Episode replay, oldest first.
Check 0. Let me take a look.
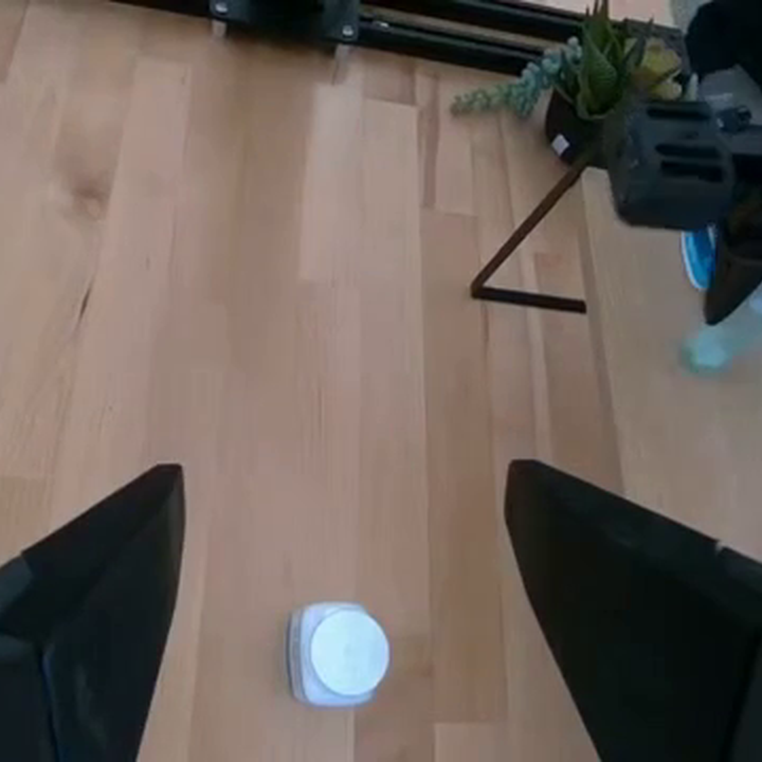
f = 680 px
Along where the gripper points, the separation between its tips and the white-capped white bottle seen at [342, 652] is 0.161 m.
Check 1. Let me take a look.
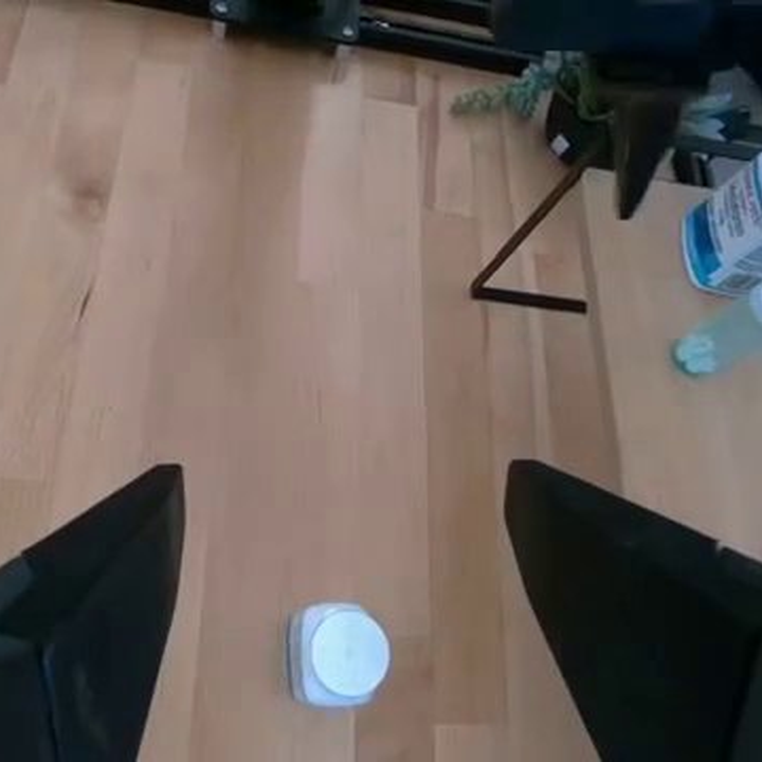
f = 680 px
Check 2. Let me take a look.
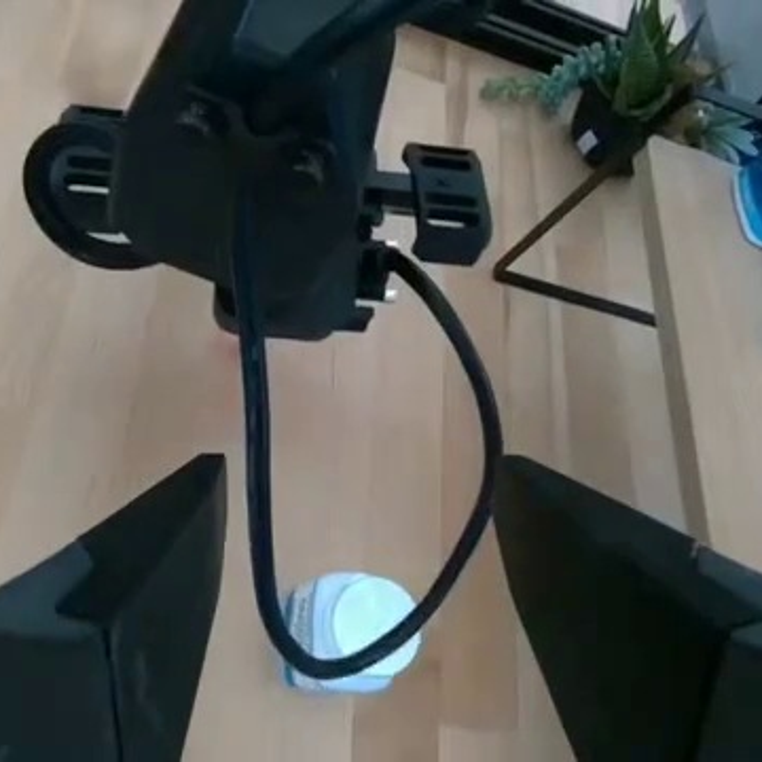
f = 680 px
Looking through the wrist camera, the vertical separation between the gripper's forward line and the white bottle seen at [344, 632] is 0.138 m down.
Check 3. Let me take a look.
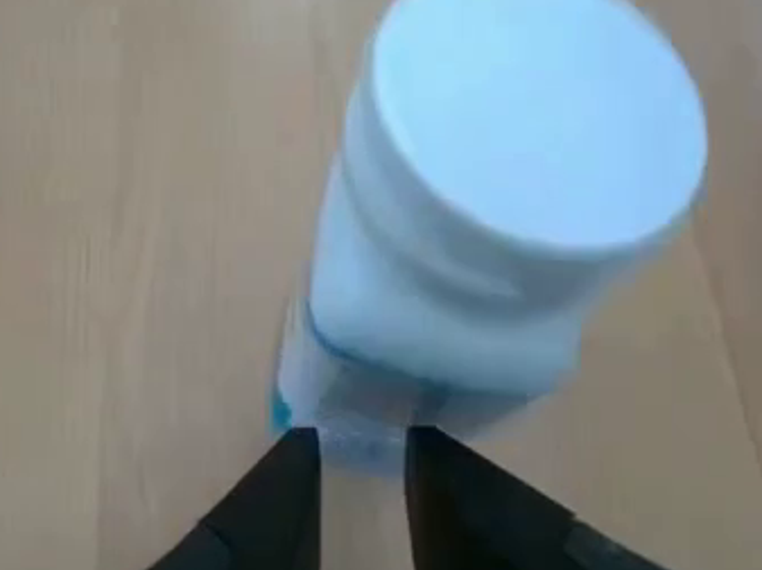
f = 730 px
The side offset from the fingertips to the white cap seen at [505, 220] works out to 0.009 m to the right.
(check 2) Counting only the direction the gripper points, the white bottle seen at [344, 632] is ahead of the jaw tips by 0.124 m.
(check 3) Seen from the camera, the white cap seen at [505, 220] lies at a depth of 0.071 m.
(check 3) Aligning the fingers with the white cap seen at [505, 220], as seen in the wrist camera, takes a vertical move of 0.041 m up.
